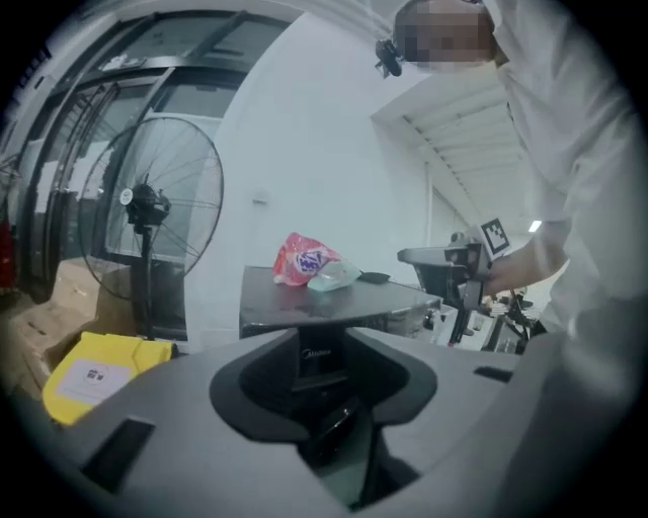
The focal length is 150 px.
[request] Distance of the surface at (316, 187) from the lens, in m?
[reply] approximately 1.048 m
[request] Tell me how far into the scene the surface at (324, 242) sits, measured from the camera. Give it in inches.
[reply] approximately 44.3 in
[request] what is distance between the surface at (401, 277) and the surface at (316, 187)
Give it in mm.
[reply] approximately 1359 mm
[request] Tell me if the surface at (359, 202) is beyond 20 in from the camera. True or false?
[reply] true
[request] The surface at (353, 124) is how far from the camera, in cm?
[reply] approximately 113.7 cm
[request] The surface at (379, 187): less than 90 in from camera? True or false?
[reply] true
